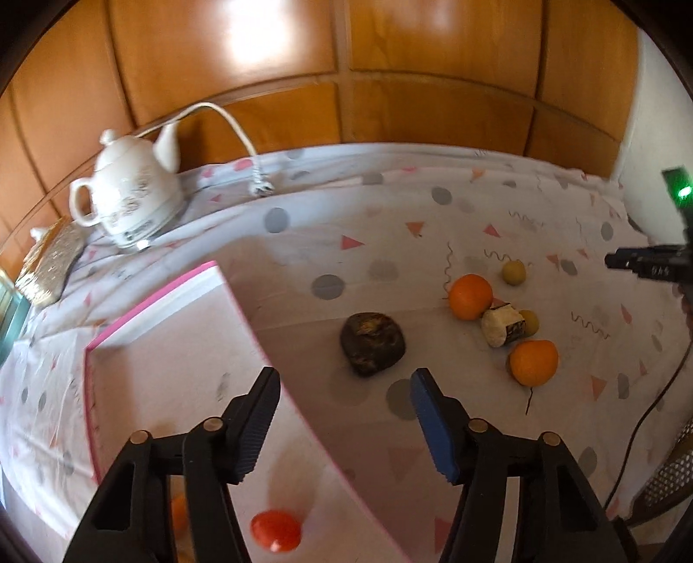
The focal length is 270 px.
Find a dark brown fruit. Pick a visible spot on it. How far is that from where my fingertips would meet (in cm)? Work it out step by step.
Where the fingertips would meet: at (343, 371), depth ≈ 13.1 cm
Dark brown fruit: at (372, 342), depth ≈ 17.7 cm
Forward = object depth - fingertip depth = 17.7 - 13.1 = 4.6 cm
Right of the fingertips ≈ 1.9 cm
Down from the fingertips ≈ -0.7 cm
Distance = √(forward² + right² + down²) = √(4.6² + 1.9² + (-0.7)²) = 5.0 cm
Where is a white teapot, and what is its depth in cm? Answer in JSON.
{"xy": [130, 199], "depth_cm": 25.8}
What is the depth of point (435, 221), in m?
0.30
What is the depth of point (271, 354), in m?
0.20
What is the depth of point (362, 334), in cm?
18.0
